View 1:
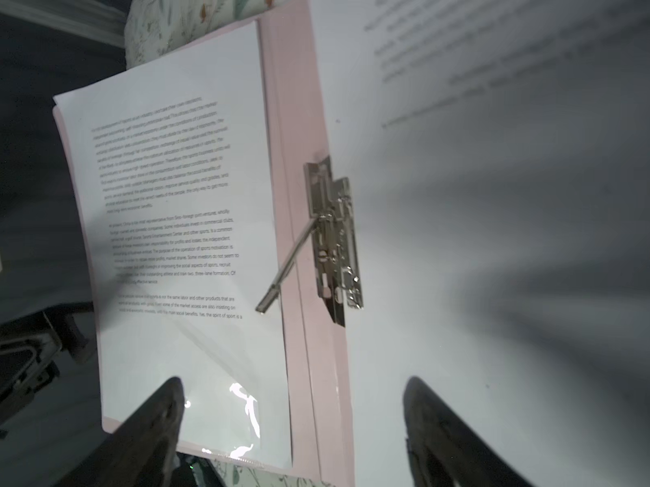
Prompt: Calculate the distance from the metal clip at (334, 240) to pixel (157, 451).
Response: about 122mm

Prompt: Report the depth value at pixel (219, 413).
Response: about 231mm

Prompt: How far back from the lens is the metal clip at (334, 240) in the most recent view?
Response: about 167mm

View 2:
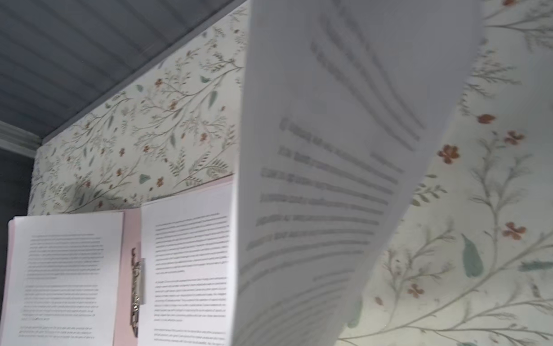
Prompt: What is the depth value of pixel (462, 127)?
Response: about 325mm

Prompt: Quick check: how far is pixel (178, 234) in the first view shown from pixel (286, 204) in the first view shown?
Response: about 103mm

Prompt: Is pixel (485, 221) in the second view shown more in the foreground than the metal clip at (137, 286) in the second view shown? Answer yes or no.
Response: yes

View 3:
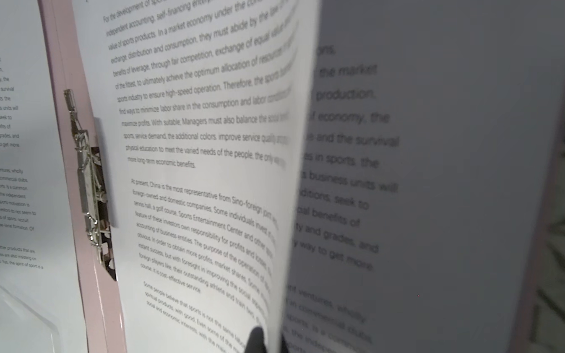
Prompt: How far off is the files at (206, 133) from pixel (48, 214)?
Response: about 178mm

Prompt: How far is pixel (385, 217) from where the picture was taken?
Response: about 90mm

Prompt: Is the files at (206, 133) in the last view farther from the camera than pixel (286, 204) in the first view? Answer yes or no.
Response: no

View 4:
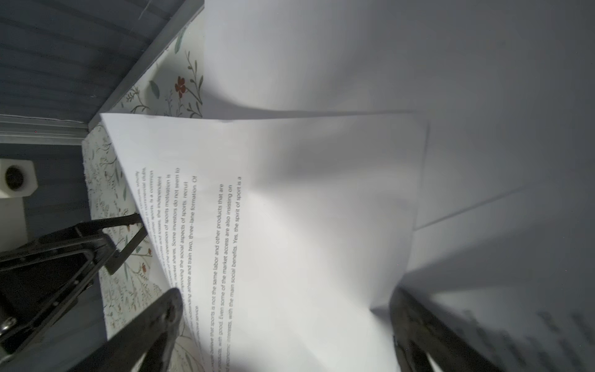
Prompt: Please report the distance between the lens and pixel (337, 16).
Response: about 98mm

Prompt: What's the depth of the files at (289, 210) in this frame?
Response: about 121mm

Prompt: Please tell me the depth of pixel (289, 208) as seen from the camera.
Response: about 121mm

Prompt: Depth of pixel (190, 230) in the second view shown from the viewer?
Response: about 428mm

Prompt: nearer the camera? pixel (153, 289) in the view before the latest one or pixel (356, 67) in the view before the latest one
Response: pixel (356, 67) in the view before the latest one

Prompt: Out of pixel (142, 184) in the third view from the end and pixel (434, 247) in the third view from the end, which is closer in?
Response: pixel (434, 247) in the third view from the end

